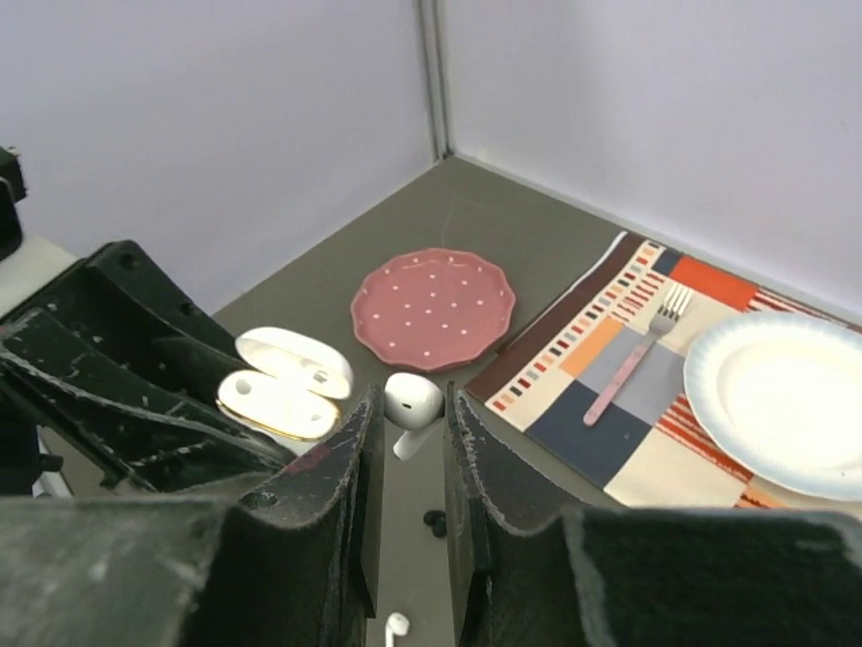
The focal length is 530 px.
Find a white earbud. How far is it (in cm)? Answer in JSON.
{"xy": [396, 623], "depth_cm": 42.5}
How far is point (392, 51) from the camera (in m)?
0.77
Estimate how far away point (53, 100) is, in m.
0.51
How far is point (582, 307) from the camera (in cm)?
63.3
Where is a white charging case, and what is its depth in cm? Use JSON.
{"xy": [276, 398], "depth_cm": 21.3}
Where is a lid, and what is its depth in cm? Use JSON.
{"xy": [283, 353], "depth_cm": 21.8}
